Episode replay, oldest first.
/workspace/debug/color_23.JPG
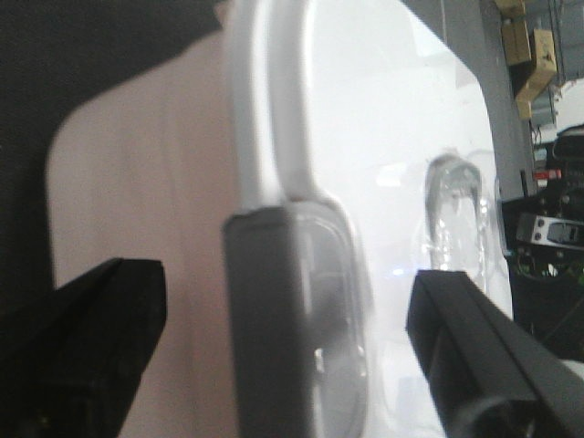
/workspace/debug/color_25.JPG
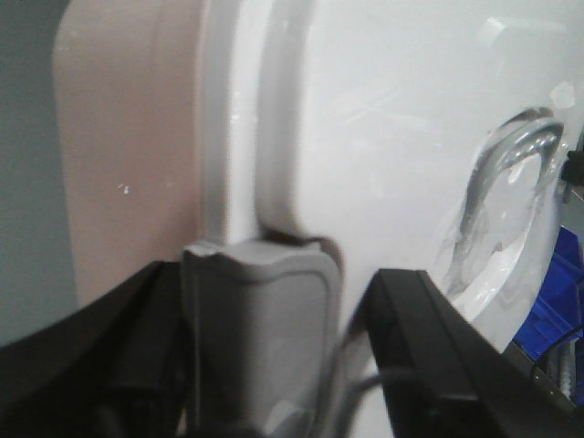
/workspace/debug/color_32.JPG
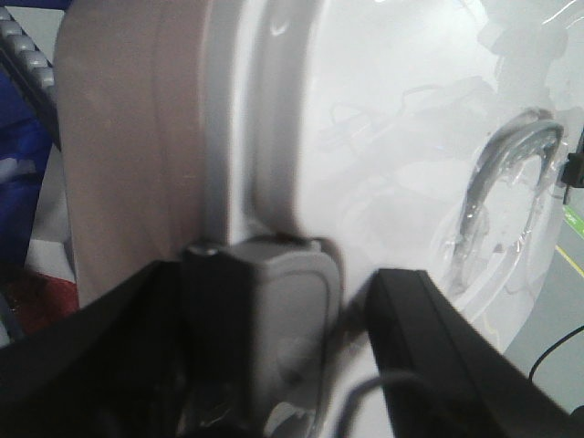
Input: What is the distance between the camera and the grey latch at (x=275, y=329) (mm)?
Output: 90 mm.
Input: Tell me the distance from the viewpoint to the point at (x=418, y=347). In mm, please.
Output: 80 mm.
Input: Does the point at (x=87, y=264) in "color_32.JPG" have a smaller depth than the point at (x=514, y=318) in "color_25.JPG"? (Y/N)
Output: Y.
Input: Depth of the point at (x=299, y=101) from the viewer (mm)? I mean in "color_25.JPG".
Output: 83 mm.
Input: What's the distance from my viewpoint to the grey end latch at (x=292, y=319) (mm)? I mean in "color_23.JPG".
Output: 102 mm.
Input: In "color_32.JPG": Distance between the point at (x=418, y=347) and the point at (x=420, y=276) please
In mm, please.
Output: 30 mm.
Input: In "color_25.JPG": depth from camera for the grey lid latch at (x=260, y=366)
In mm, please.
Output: 91 mm.
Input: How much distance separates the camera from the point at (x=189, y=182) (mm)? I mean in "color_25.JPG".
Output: 93 mm.
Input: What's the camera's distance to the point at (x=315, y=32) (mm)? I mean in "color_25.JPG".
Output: 80 mm.
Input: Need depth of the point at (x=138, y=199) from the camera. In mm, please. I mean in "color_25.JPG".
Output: 108 mm.
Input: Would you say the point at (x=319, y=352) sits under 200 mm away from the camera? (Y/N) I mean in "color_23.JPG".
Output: Y.
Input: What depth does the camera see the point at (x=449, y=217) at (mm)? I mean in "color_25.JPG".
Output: 148 mm.
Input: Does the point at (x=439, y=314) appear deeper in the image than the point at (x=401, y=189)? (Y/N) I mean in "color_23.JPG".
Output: N.
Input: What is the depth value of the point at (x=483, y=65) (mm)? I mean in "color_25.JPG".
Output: 128 mm.
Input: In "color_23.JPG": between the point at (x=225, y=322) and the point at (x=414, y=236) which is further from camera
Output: The point at (x=414, y=236).
